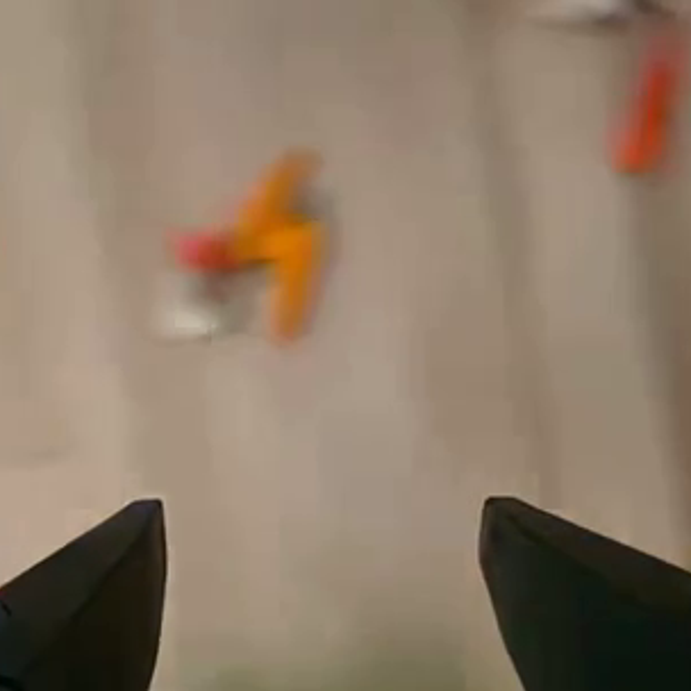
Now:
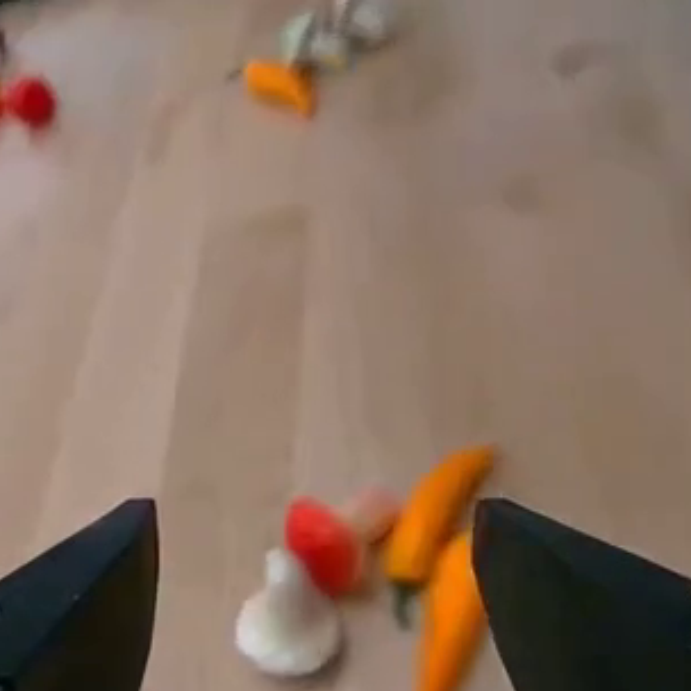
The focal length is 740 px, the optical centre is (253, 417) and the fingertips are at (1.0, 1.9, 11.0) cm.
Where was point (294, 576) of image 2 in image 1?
[197, 278]
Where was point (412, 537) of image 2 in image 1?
[261, 232]
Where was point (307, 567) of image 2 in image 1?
[201, 270]
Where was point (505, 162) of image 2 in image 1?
out of view
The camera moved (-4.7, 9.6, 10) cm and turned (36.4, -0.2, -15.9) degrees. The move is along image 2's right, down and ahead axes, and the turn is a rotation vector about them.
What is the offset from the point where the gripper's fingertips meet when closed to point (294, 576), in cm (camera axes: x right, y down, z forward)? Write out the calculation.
Same point in image 1: (197, 278)
Lens distortion: small
With the camera's turn undone = (197, 278) rotated by (-36.4, 0.2, 15.9) degrees = (168, 756)
Shift in y = 756 - 576 = 180 px
Pixels from centre = 756 - 417 = 339 px
Depth = (focal length * move down - pixels from centre * move ahead) / shift = (740 * 9.6 - 339 * 10) / 180 = (7104 - 3390) / 180 = 3714 / 180 = 20.6 cm
Right of the camera = (x - centre x) * depth / focal length = (294 - 253) * 20.6 / 740 = 1.1 cm
Down from the camera = (y - centre y) * depth / focal length = (576 - 417) * 20.6 / 740 = 4.4 cm
Offset = (right, down, depth) - fingertips = (1.1, 4.4, 20.6) - (1.0, 1.9, 11.0) = (0.1, 2.5, 9.6) cm
Would the fingertips close on that exact spot? no
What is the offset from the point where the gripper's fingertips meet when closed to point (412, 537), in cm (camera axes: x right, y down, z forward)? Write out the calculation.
Same point in image 1: (261, 232)
Lens distortion: small
With the camera's turn undone = (261, 232) rotated by (-36.4, 0.2, 15.9) degrees = (248, 725)
Shift in y = 725 - 537 = 188 px
Pixels from centre = 725 - 417 = 308 px
Depth = (focal length * move down - pixels from centre * move ahead) / shift = (740 * 9.6 - 308 * 10) / 188 = (7104 - 3080) / 188 = 4024 / 188 = 21.4 cm
Right of the camera = (x - centre x) * depth / focal length = (412 - 253) * 21.4 / 740 = 4.6 cm
Down from the camera = (y - centre y) * depth / focal length = (537 - 417) * 21.4 / 740 = 3.5 cm
Offset = (right, down, depth) - fingertips = (4.6, 3.5, 21.4) - (1.0, 1.9, 11.0) = (3.6, 1.6, 10.4) cm
Would the fingertips close on that exact spot? no
